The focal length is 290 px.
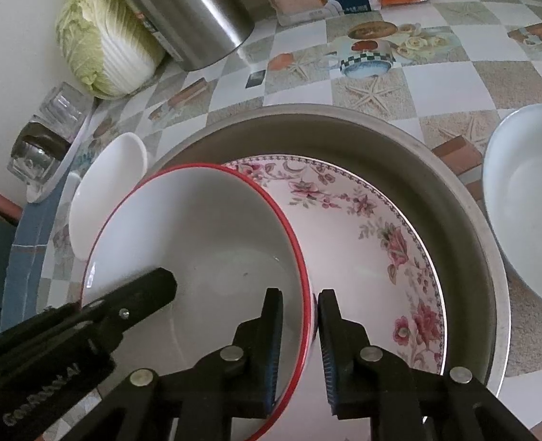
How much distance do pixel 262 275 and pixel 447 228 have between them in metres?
0.09

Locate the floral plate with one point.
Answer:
[366,247]

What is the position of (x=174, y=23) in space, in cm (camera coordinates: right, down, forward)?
(-12.6, -24.3, 29.1)

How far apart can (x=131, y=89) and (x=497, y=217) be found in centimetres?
48.4

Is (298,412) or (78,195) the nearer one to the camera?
(298,412)

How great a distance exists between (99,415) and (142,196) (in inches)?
3.81

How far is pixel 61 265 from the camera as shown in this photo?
1.085 ft

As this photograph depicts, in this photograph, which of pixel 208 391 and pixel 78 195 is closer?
pixel 208 391

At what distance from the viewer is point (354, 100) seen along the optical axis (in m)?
0.22

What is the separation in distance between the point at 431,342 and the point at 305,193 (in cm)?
9.5

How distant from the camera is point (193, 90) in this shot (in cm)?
33.4

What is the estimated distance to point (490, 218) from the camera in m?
0.10

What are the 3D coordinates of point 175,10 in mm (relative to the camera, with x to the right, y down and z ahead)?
(-123, -253, 277)

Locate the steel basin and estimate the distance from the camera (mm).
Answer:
(471,218), 100 mm

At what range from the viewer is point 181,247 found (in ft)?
0.51

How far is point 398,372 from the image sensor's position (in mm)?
67

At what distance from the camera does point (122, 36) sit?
31.5 centimetres

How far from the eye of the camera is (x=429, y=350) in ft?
0.32
